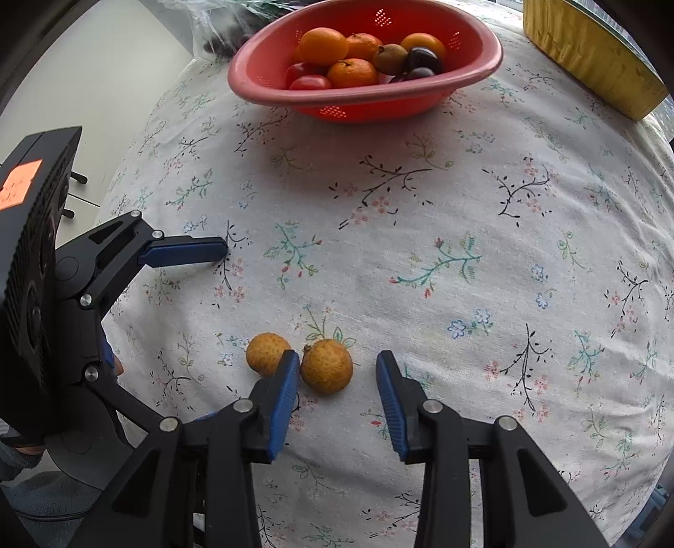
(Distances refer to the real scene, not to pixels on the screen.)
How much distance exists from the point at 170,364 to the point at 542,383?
25.2 centimetres

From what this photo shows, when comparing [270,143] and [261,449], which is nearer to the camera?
[261,449]

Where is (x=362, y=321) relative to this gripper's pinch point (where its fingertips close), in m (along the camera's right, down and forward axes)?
(0.012, -0.021, 0.008)

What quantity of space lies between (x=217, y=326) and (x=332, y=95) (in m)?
0.153

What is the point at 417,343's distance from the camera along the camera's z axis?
127mm

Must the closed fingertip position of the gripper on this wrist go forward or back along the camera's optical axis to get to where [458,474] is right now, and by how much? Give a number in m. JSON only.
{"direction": "back", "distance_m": 0.080}

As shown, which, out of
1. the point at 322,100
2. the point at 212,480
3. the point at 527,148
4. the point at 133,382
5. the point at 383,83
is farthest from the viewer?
the point at 133,382

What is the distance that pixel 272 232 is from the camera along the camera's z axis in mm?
158

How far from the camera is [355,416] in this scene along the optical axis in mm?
131

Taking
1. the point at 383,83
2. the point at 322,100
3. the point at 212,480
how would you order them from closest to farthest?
1. the point at 212,480
2. the point at 322,100
3. the point at 383,83

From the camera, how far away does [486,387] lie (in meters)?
0.114

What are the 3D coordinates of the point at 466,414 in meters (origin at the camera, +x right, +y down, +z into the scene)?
(0.068, 0.064, 0.114)

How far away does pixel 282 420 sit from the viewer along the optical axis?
82 millimetres

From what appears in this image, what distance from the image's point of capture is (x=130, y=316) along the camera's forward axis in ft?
0.607

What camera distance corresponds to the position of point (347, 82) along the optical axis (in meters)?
0.135

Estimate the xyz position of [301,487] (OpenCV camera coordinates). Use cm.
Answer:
(-2.4, 12.8, 13.3)

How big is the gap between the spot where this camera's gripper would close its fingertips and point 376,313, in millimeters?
33

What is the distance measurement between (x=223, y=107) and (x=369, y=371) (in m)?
0.271

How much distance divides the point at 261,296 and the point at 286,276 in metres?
0.021

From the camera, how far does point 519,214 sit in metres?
0.121

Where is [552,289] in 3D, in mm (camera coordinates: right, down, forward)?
(124, -2, 111)

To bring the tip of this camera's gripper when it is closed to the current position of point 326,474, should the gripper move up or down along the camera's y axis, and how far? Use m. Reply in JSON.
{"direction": "down", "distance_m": 0.075}

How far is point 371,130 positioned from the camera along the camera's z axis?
15.1 cm

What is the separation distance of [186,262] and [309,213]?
85 millimetres

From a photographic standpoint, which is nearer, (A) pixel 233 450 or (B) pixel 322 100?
(A) pixel 233 450

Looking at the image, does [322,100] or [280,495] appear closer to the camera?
[322,100]
